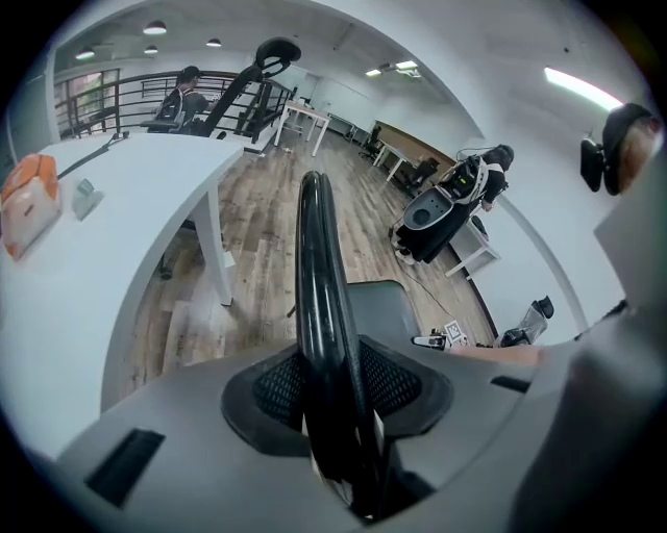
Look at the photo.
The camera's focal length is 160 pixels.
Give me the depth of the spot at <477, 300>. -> Approximately 2.160 m.
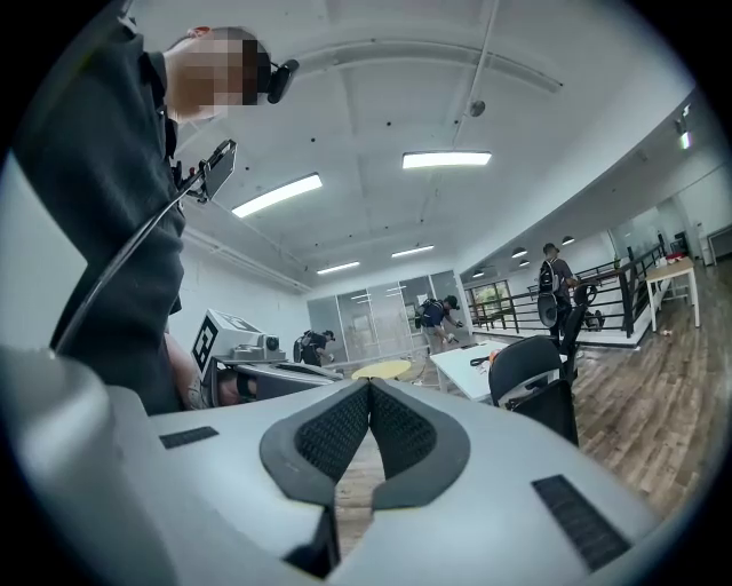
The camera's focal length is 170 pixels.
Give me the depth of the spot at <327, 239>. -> Approximately 4.576 m.
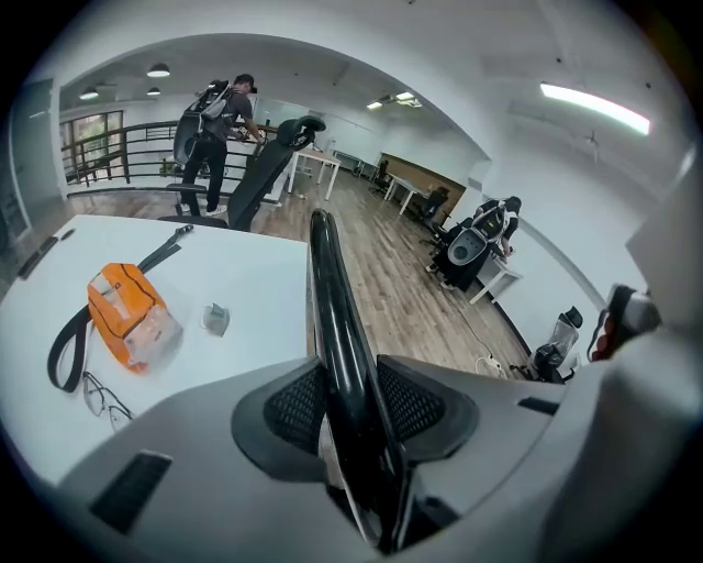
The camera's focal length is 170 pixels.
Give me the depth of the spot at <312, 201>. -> Approximately 2.645 m.
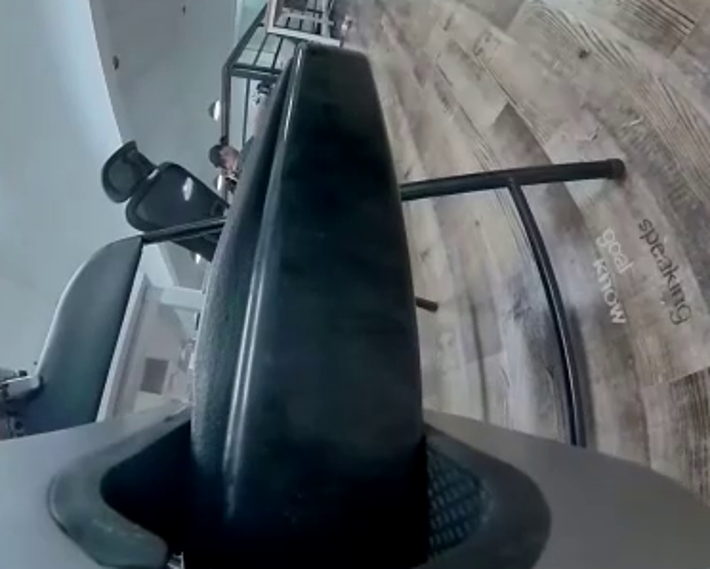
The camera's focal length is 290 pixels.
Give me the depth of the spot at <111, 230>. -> Approximately 3.466 m.
